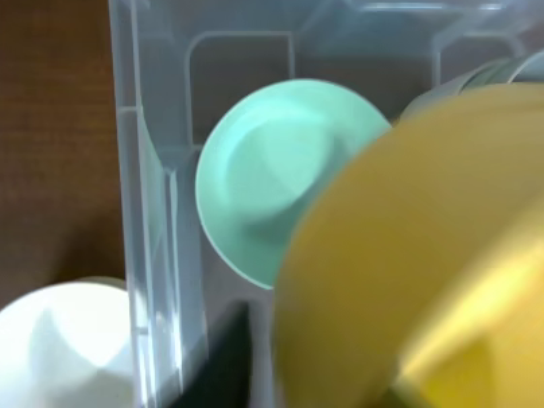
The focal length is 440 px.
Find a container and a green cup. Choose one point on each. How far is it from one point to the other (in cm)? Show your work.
Container: at (373, 8), depth: about 25.0 cm
Green cup: at (292, 132), depth: about 28.3 cm
Gap in the image plane: about 8.3 cm
Depth gap = 28.3 - 25.0 = 3.3 cm
Straight-line distance = sqrt(gap in the image plane^2 + depth gap^2) = sqrt(8.3^2 + 3.3^2) = 8.9 cm
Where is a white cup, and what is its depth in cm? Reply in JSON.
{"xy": [50, 353], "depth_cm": 28.0}
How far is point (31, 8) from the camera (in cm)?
26.7
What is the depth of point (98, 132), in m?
0.278
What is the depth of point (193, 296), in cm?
29.5
